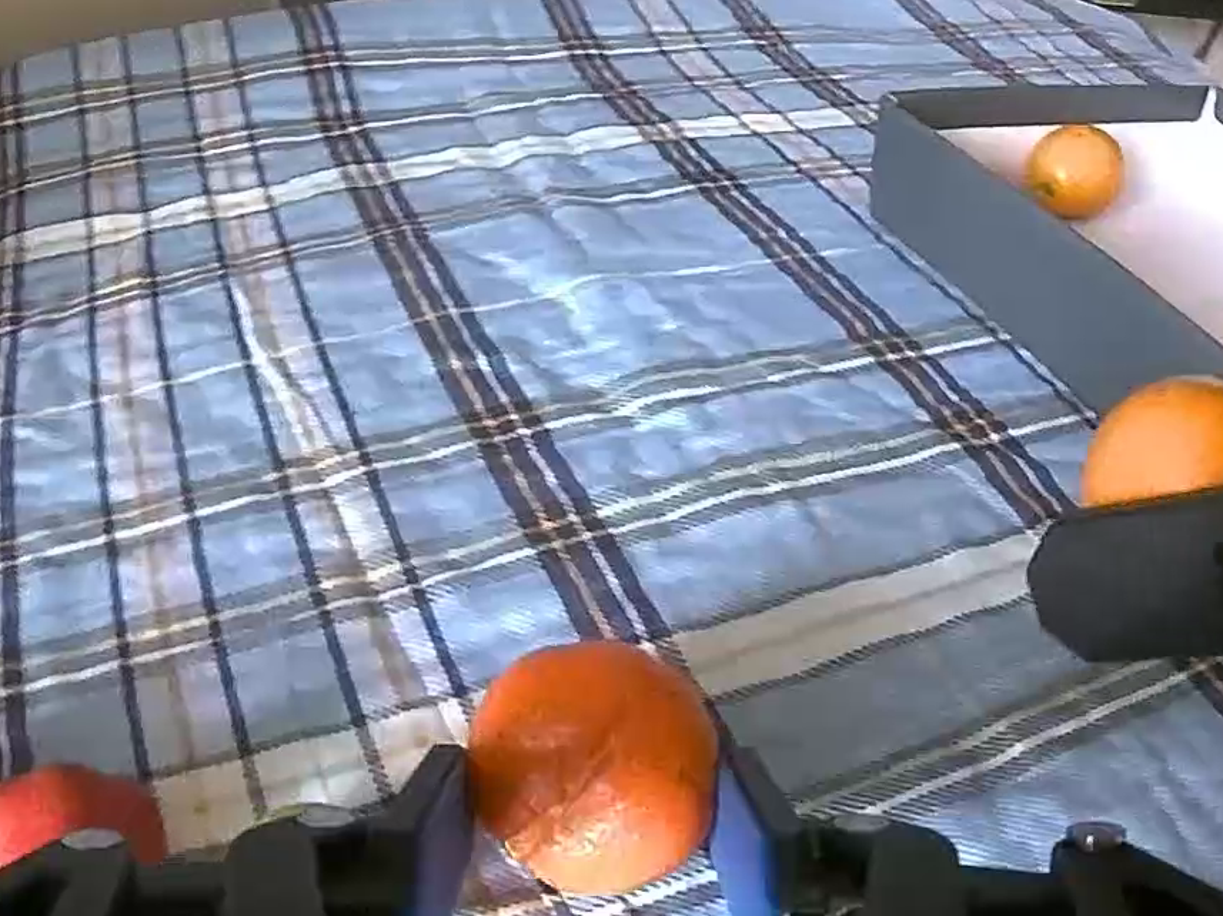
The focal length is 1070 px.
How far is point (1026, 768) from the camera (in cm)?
17.7
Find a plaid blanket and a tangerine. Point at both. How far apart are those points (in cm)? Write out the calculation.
Plaid blanket: at (171, 411), depth ≈ 24.8 cm
Tangerine: at (592, 746), depth ≈ 13.8 cm
Gap in the image plane ≈ 11.9 cm
Depth gap = 24.8 − 13.8 = 11.0 cm
Straight-line distance = √(gap in the image plane² + depth gap²) = √(11.9² + 11.0²) = 16.2 cm
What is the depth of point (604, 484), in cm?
23.3
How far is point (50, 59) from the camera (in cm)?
34.1
